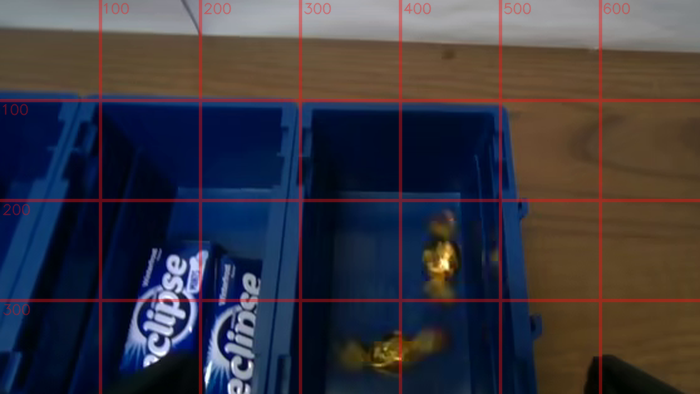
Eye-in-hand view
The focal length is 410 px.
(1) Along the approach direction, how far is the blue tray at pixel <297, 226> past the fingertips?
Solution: Roughly 3.0 inches.
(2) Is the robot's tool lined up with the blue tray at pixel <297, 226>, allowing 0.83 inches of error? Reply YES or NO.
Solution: NO.
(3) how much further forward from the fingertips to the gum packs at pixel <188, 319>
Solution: Roughly 3.3 inches.
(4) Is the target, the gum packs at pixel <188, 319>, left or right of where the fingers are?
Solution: Left.
